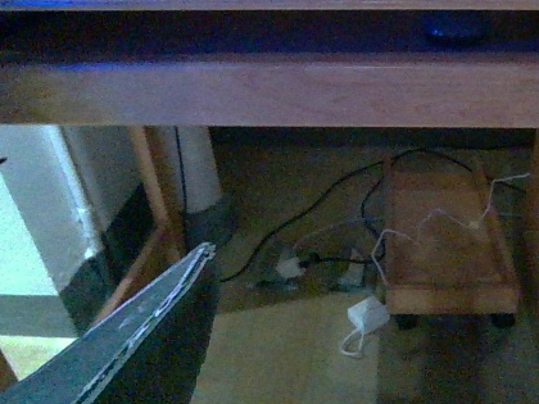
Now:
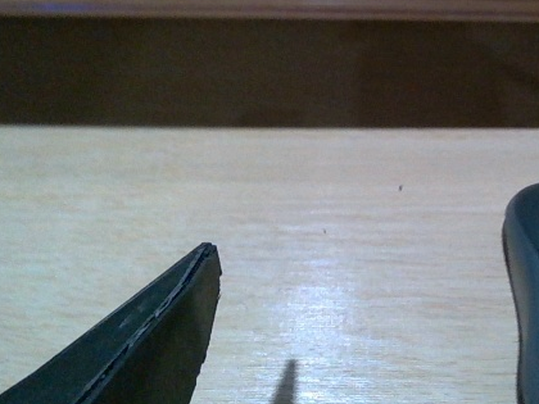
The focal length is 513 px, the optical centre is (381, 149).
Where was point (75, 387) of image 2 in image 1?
on the gripper
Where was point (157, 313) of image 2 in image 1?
on the gripper
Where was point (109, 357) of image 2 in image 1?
on the gripper
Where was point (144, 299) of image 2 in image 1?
on the gripper
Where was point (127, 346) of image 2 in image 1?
on the gripper
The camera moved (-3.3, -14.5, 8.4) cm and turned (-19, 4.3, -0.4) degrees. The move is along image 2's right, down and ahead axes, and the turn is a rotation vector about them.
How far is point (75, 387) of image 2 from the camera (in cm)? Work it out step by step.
Match in image 1: it moves with the camera, so can't triangulate
Depth ~ 6.4 cm
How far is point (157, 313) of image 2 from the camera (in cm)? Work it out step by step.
Match in image 1: it moves with the camera, so can't triangulate
Depth ~ 7.8 cm
